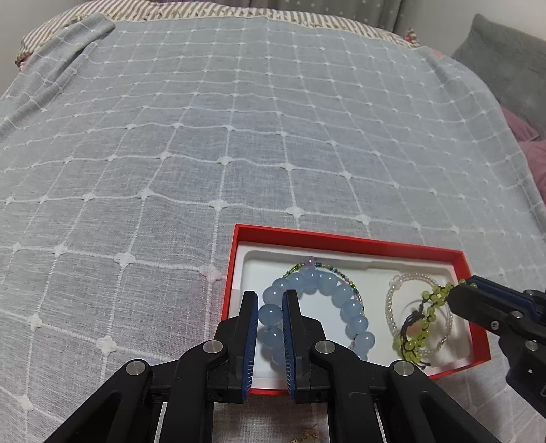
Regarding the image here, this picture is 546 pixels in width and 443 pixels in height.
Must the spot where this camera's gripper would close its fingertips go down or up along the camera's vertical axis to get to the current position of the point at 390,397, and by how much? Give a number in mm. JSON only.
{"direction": "down", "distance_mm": 17}

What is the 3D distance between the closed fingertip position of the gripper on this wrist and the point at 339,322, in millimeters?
45

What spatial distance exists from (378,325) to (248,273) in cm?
8.9

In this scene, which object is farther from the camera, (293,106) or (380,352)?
(293,106)

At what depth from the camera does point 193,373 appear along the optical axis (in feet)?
0.209

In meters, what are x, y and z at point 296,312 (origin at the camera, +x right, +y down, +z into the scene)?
(0.010, 0.035, 0.098)

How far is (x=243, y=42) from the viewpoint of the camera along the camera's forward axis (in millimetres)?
528

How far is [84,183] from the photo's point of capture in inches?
8.60

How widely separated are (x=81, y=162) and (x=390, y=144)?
468 mm

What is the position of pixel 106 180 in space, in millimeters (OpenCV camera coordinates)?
(-182, -53, 226)

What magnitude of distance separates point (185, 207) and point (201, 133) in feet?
0.439

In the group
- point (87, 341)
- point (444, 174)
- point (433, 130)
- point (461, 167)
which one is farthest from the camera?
point (433, 130)

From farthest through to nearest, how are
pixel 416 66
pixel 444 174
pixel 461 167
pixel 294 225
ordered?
pixel 416 66, pixel 461 167, pixel 444 174, pixel 294 225

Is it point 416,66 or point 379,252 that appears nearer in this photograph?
point 379,252

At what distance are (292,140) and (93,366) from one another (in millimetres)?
327

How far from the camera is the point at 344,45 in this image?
54.6 cm

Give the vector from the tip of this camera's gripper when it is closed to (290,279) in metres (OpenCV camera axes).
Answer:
(0.011, -0.005, 0.015)

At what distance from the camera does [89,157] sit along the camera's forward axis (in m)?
0.246

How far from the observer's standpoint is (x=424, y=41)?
1197mm

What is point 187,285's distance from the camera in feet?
0.566

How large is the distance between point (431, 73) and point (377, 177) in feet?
1.850

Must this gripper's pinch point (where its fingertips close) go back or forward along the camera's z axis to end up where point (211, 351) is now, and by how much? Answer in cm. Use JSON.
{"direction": "back", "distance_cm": 5.6}

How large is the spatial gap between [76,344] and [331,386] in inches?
6.83

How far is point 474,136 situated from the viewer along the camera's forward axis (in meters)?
0.436

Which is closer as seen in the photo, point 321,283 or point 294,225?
point 321,283

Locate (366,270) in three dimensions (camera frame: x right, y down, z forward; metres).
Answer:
(0.064, 0.028, 0.160)

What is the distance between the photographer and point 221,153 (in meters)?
0.275
